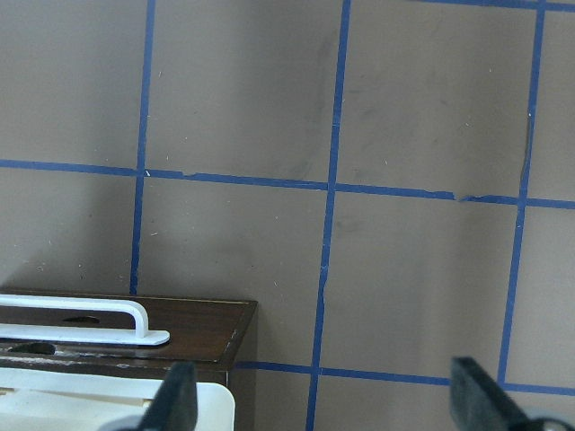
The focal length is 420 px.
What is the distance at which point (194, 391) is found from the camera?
0.141 meters

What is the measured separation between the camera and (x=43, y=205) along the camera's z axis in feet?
1.777

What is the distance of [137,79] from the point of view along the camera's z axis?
527mm

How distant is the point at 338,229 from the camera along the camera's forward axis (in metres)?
0.530

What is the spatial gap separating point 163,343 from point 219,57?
1.135 feet

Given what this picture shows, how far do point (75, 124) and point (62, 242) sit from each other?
0.508 feet

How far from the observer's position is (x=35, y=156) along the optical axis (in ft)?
1.765

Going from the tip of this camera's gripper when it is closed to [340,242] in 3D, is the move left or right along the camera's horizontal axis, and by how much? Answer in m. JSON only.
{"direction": "right", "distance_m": 0.054}

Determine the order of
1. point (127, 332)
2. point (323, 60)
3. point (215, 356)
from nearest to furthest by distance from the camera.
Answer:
1. point (215, 356)
2. point (127, 332)
3. point (323, 60)

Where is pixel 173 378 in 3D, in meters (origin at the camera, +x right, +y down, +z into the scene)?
(-0.036, 0.051, 0.131)

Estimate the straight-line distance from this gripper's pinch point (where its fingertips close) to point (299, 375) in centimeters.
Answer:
41.1

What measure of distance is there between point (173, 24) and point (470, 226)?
44.9 centimetres

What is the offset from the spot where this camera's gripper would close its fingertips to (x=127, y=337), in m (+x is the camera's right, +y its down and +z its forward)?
(-0.160, 0.052, 0.220)

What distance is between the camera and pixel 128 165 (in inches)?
21.04

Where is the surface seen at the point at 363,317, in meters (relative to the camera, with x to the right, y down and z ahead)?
(0.096, 0.129, 0.536)

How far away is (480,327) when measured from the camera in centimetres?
53.2

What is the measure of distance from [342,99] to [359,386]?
1.210 ft

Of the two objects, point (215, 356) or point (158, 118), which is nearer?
point (215, 356)

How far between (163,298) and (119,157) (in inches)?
7.48

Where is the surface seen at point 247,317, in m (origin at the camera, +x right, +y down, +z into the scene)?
(-0.047, 0.114, 0.474)

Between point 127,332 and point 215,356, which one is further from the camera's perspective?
point 127,332

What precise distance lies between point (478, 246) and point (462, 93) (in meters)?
0.191

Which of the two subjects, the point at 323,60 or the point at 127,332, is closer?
the point at 127,332

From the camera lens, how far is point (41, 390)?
309mm

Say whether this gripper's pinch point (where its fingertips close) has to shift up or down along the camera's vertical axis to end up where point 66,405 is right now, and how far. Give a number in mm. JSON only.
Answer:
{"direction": "down", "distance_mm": 77}

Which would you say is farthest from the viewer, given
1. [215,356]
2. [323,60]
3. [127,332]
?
[323,60]

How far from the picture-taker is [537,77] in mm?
509
